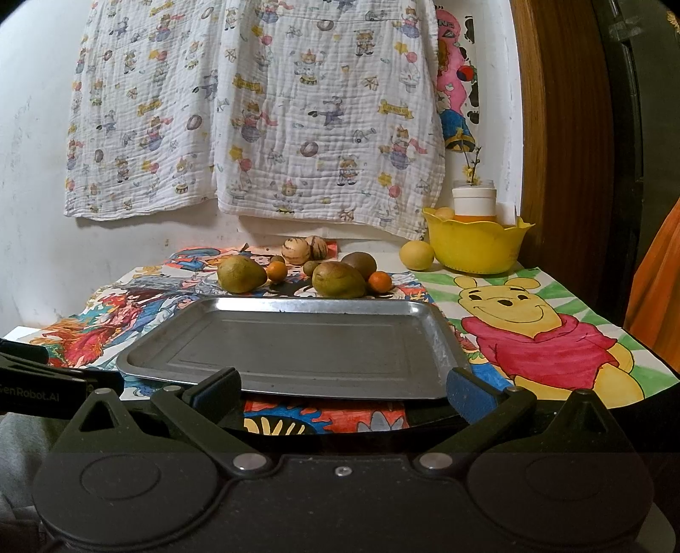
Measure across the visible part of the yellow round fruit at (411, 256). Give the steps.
True span ≈ 6.5 cm
Edge pixels: (399, 256), (434, 256)
Apparent span = 434 - 399 = 35 px
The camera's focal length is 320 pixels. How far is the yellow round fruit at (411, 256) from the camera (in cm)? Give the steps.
Distance from the camera = focal length × true span / apparent span = 320 × 6.5 / 35 = 59.4 cm
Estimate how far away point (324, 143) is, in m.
0.587
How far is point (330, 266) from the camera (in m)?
0.411
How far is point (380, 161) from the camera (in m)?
0.593
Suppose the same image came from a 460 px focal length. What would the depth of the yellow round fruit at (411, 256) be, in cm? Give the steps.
Distance from the camera = focal length × true span / apparent span = 460 × 6.5 / 35 = 85.4 cm
